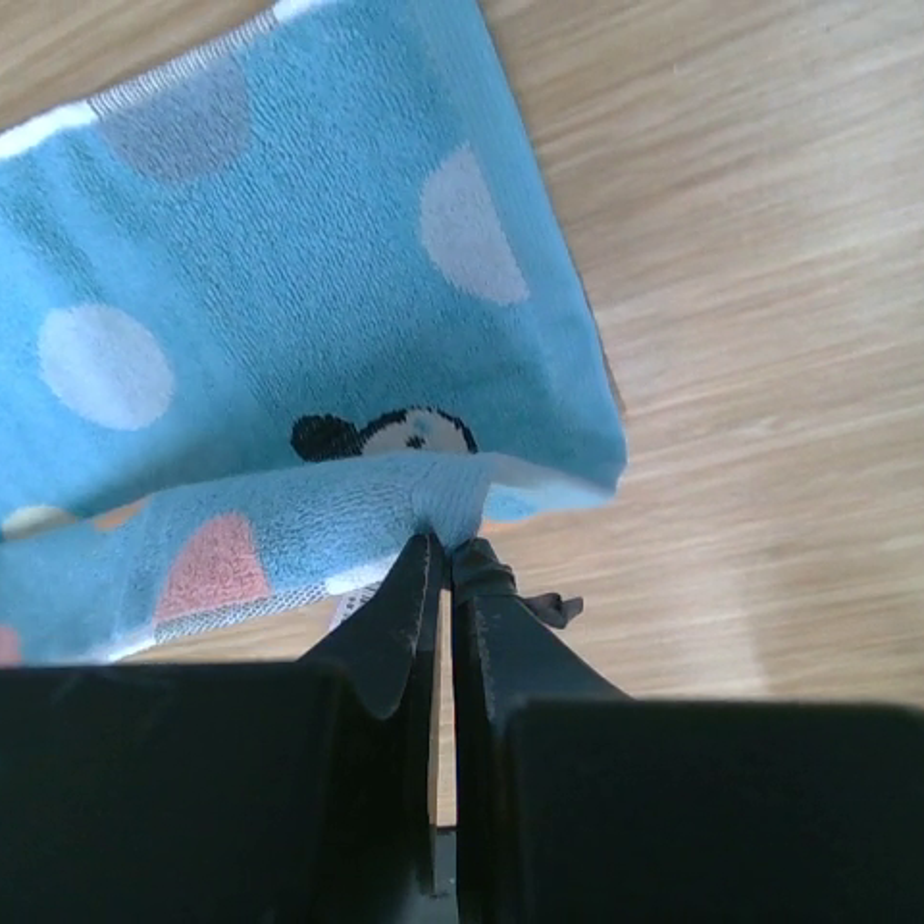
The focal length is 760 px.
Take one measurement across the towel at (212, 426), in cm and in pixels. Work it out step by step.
True size ≈ 14.2 cm
Edge pixels: (159, 67), (242, 621)
Apparent size = √((242 − 159)² + (621 − 67)²) = 560 px
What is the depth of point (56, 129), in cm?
20.2
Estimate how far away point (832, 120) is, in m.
0.172
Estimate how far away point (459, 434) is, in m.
0.225
